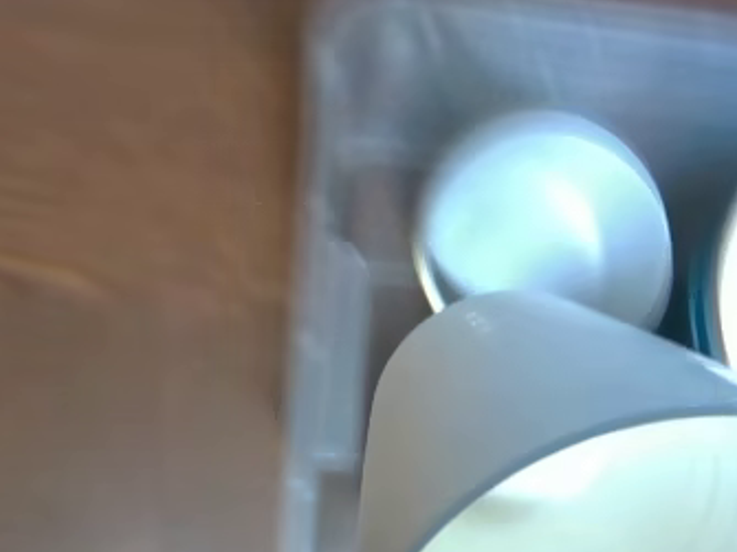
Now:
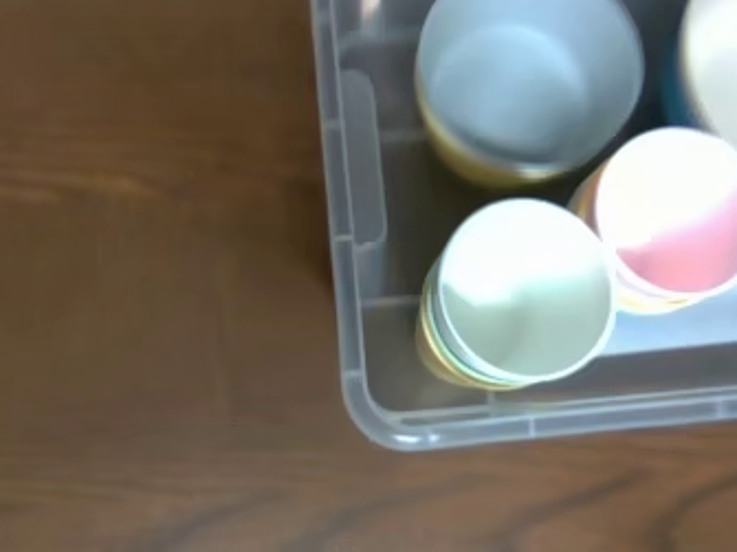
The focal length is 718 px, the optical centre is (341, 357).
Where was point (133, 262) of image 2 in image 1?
[69, 372]
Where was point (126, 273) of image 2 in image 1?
[60, 384]
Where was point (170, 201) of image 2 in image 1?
[121, 306]
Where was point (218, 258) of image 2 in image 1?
[167, 381]
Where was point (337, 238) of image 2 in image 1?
[295, 484]
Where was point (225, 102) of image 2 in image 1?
[200, 198]
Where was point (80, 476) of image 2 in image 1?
out of view
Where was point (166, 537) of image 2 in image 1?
out of view
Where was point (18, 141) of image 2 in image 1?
out of view
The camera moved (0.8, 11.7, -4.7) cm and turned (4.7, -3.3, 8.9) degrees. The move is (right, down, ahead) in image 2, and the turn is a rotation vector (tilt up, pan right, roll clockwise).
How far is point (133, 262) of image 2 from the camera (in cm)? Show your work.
Match in image 1: (69, 372)
Lens distortion: small
With the camera's turn undone = (69, 372) rotated by (-4.7, 3.3, -8.9) degrees = (123, 468)
Shift in y = 468 - 262 = 206 px
Pixels from centre = 468 - 357 = 111 px
Depth = (focal length * move down - pixels from centre * move ahead) / shift = (718 * 11.7 - 111 * (-4.7)) / 206 = (8400.6 - (-521.7)) / 206 = 8922.3 / 206 = 43.3 cm
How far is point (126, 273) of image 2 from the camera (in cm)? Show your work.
Match in image 1: (60, 384)
Lens distortion: small
With the camera's turn undone = (60, 384) rotated by (-4.7, 3.3, -8.9) degrees = (116, 482)
Shift in y = 482 - 273 = 209 px
Pixels from centre = 482 - 357 = 125 px
Depth = (focal length * move down - pixels from centre * move ahead) / shift = (718 * 11.7 - 125 * (-4.7)) / 209 = (8400.6 - (-587.5)) / 209 = 8988.1 / 209 = 43.0 cm
